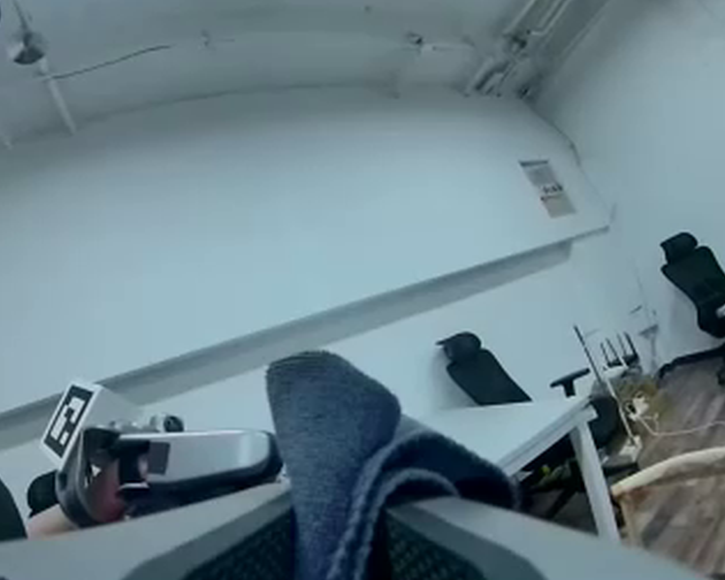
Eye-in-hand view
i need the depth for pixel column 429, row 355
(in centimeters) Roughly is fine. Say it as you would aloud.
One hundred ninety-eight centimetres.

Range to pixel column 590, row 120, in centimeters? Roughly is fine. Say it as you would aloud.
Two hundred eighty-seven centimetres.

Point to the cloth.
column 330, row 479

